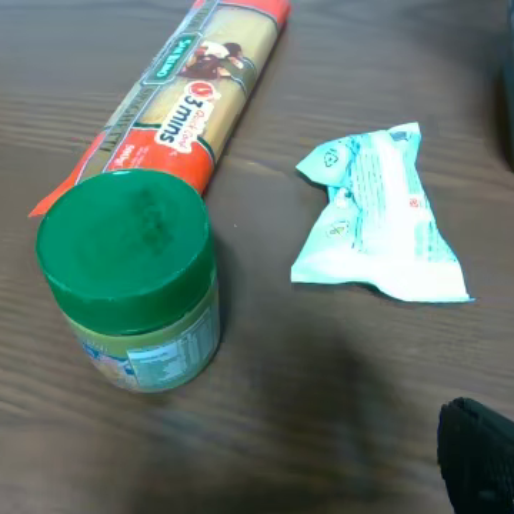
The physical width of the green-lidded jar at pixel (124, 236) comes out to 6cm.
The span of the green-lidded jar at pixel (124, 236) along its longest direction is 9cm.
Measured from the camera, the closer of the light blue packet at pixel (374, 244) and the green-lidded jar at pixel (124, 236) is the green-lidded jar.
